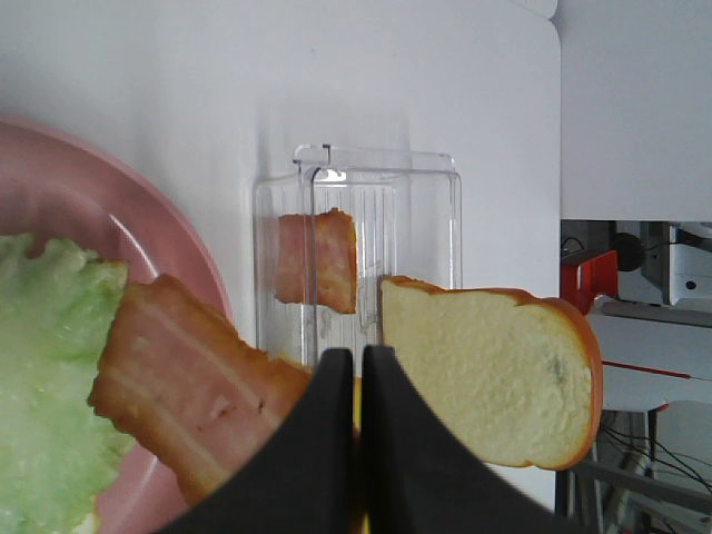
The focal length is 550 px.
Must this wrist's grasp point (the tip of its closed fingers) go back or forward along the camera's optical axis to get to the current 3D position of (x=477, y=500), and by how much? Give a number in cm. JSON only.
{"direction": "back", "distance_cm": 5.6}

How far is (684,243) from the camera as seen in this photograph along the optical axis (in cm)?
276.4

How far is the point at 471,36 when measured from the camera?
1.462 ft

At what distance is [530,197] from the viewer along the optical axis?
0.54 metres

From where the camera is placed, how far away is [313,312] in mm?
256

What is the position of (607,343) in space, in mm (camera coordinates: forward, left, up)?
(1697, -780, -309)

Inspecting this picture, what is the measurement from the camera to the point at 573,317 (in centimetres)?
30.0

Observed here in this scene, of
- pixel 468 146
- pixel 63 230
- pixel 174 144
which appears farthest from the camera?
pixel 468 146

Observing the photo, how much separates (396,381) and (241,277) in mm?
199

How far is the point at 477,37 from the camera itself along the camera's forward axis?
0.45m

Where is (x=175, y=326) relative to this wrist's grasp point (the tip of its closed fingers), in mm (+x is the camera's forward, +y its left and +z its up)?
(48, 55, 6)

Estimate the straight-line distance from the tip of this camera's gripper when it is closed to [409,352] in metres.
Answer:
0.24

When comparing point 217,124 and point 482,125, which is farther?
point 482,125

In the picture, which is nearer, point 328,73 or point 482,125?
point 328,73

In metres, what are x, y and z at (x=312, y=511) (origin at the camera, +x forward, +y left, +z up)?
(0.063, 0.005, -0.030)

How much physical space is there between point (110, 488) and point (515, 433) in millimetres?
210

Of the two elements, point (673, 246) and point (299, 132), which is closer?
point (299, 132)

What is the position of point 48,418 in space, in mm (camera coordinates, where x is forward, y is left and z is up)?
(192, 106, -61)

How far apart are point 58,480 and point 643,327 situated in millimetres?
1739

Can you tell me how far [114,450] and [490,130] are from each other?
0.38 meters

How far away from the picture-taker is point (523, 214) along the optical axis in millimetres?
526

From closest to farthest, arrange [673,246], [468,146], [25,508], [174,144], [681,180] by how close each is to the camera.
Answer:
[25,508] → [174,144] → [468,146] → [681,180] → [673,246]

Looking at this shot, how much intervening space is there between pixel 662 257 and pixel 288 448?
10.181 ft

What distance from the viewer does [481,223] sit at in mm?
469

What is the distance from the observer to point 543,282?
0.57 meters

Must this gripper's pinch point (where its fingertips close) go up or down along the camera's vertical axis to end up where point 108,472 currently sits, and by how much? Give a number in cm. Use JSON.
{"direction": "down", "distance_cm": 5.5}

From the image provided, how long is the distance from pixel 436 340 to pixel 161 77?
21.3 cm
